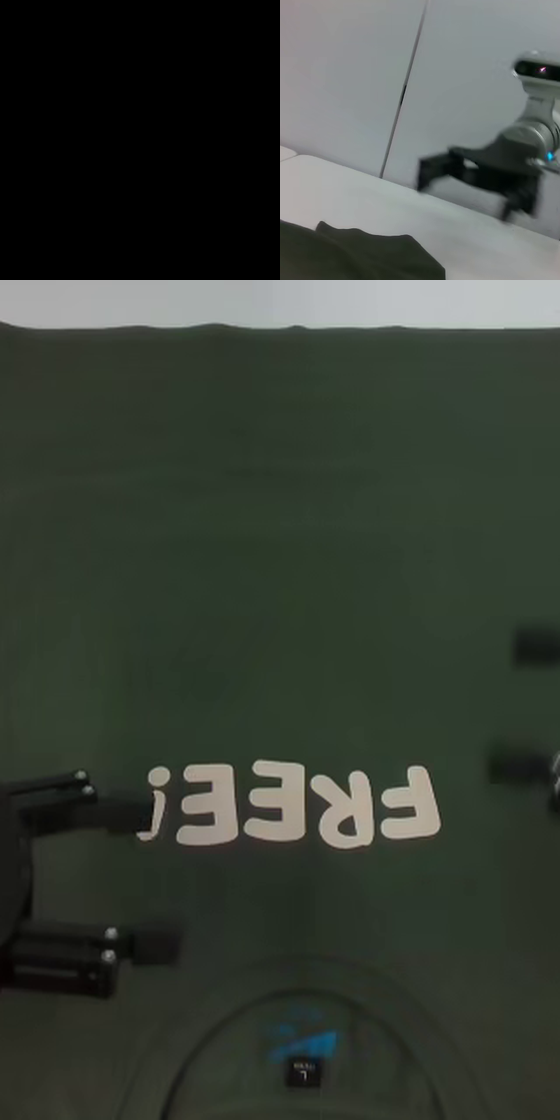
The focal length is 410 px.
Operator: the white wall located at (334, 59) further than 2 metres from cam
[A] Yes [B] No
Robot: B
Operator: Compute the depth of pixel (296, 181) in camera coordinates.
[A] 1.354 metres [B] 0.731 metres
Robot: B
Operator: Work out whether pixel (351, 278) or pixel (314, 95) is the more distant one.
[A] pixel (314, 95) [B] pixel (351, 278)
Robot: A
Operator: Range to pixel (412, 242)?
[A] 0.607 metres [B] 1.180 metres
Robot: A
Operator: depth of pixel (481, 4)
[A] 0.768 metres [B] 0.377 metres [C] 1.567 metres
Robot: A
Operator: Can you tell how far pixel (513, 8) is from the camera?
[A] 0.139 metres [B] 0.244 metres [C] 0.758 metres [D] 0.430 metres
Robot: C
